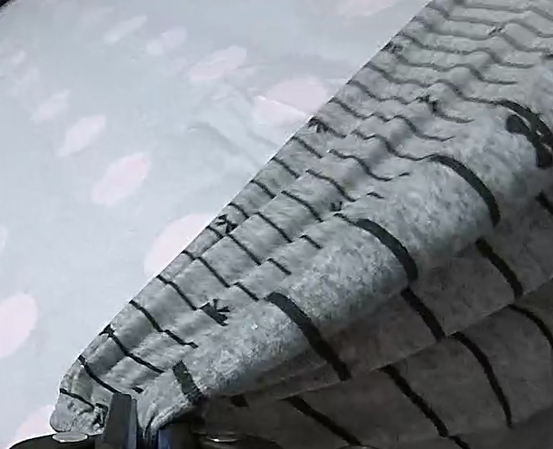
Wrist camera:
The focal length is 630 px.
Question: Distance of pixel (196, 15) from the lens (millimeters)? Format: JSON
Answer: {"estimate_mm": 794}

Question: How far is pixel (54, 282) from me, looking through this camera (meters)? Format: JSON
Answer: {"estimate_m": 0.522}

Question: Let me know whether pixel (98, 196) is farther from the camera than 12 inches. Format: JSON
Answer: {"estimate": true}

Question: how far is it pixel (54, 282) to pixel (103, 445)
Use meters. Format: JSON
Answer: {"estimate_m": 0.444}

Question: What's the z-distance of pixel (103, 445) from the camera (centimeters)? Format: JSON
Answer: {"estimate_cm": 10.8}

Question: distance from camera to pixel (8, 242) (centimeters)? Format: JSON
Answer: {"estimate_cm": 59.9}

